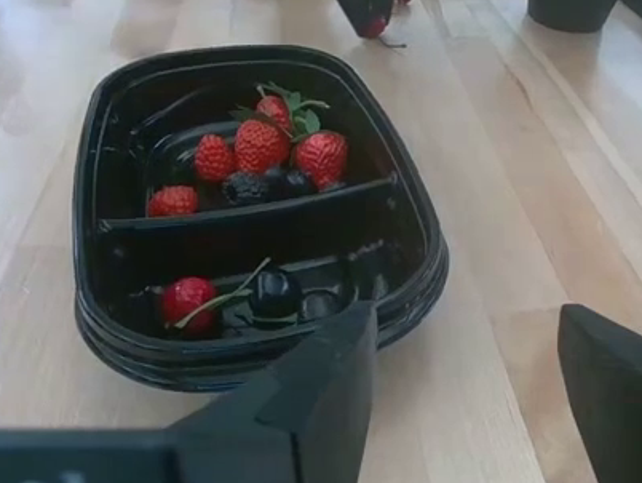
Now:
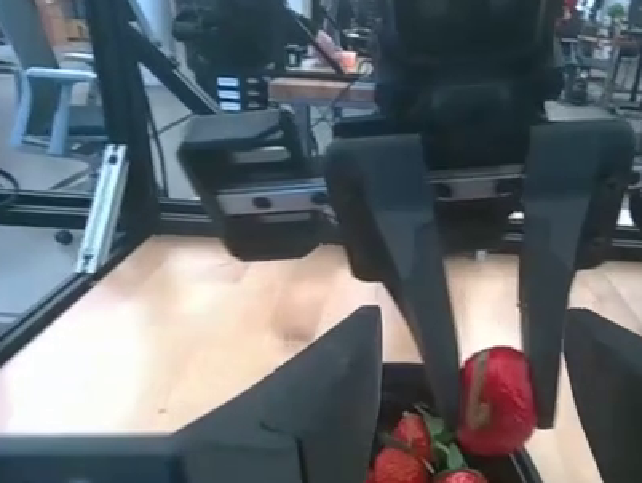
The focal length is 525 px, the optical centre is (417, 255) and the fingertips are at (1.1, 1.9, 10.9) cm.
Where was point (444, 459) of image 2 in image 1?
[303, 128]
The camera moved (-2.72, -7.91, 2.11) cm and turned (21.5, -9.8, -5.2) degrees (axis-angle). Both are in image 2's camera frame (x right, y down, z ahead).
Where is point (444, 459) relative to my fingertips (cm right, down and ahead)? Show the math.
Same point in image 1: (303, 128)
Lens distortion: small
Corrected for the turn = (303, 128) rotated by (-21.5, 9.8, 5.2) degrees = (399, 323)
Disparity in y = 323 - 459 = -136 px
Pixels from centre = 323 - 255 = 68 px
Depth = (focal length × move down - pixels from centre × move ahead) / disparity = (525 × (-7.91) - 68 × 2.11) / (-136) = (-4152.75 - 143.48) / (-136) = -4296.23 / (-136) = 31.6 cm
Right of the camera = (x - centre x) × depth / focal length = (444 - 417) × 31.6 / 525 = 1.6 cm
Down from the camera = (y - centre y) × depth / focal length = (459 - 255) × 31.6 / 525 = 12.3 cm
Offset = (right, down, depth) - fingertips = (1.6, 12.3, 31.6) - (1.1, 1.9, 10.9) = (0.5, 10.4, 20.7) cm
If I closed now, would that point be between the fingertips? no
